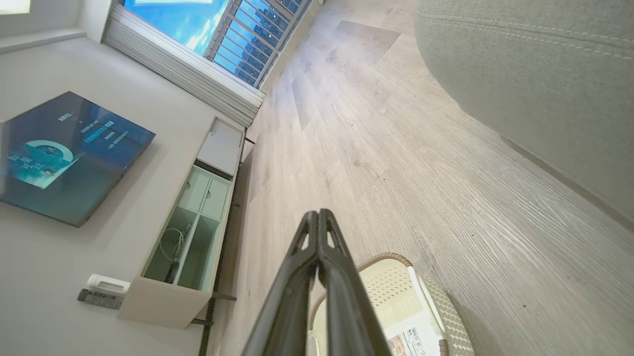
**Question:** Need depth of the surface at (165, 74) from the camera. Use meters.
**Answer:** roughly 3.330 m

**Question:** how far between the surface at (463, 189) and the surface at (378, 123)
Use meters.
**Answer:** roughly 0.489 m

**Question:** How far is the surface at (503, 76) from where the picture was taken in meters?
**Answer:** roughly 0.242 m

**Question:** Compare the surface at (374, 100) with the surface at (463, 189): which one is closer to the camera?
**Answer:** the surface at (463, 189)

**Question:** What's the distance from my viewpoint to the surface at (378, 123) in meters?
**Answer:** roughly 0.987 m

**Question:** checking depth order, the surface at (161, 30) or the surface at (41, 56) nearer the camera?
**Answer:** the surface at (41, 56)

